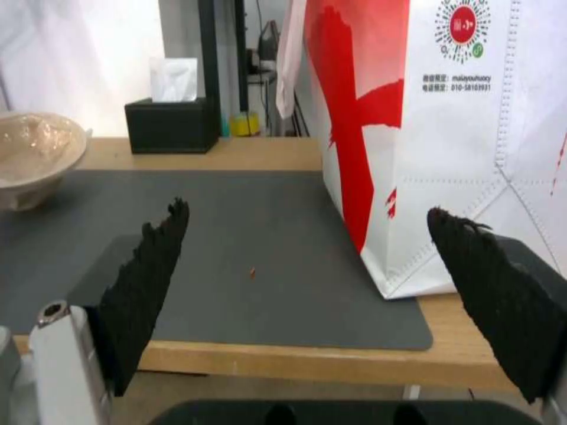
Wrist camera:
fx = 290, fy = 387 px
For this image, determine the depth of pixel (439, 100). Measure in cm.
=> 24.9 centimeters.
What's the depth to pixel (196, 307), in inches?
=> 12.0 inches.
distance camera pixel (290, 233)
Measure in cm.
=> 42.1 centimeters.
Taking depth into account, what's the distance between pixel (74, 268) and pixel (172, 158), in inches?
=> 14.9 inches.
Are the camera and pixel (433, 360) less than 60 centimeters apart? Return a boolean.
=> True
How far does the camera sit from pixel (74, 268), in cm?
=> 36.2 centimeters.
